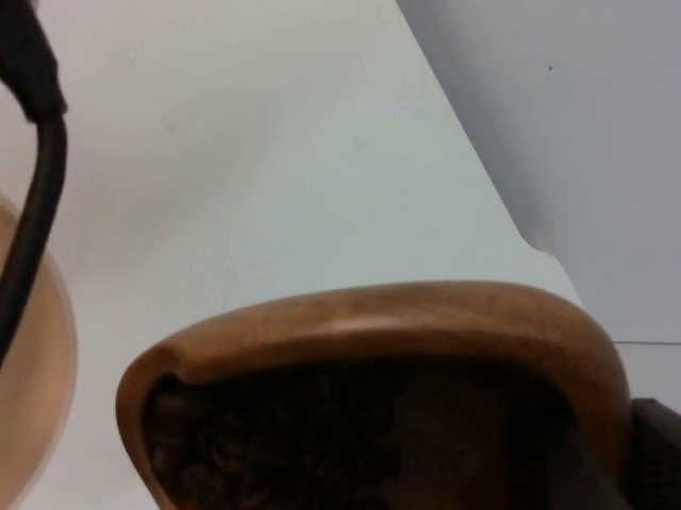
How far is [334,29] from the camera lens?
1.564ft

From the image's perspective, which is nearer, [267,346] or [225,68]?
[267,346]

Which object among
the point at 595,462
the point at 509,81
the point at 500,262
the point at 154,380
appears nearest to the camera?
the point at 595,462

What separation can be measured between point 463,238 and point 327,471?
17.26 inches

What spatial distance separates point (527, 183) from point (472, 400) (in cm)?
50.4

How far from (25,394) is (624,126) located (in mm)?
437

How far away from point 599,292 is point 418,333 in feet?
1.85

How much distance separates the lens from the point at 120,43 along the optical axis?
0.38m

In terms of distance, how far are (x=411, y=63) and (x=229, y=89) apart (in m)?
0.17

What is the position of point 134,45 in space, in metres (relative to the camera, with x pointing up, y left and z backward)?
(0.134, 0.120, -0.383)

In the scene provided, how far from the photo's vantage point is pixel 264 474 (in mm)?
131

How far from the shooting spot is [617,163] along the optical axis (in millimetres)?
514

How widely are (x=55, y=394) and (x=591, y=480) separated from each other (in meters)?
0.27

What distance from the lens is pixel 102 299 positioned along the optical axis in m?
0.36

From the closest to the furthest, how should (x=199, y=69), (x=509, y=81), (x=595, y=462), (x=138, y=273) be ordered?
(x=595, y=462)
(x=138, y=273)
(x=199, y=69)
(x=509, y=81)

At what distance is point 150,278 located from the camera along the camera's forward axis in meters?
0.38

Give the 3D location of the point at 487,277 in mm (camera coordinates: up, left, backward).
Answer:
(-4, -130, -567)

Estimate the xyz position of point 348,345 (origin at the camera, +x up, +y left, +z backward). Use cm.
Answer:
(-1.2, -0.2, -11.0)

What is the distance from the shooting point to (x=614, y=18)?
440 millimetres

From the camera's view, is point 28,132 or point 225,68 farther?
point 225,68

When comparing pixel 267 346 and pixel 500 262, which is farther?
pixel 500 262

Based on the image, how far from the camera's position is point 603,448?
10.8 cm

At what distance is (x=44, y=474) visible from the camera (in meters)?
0.34
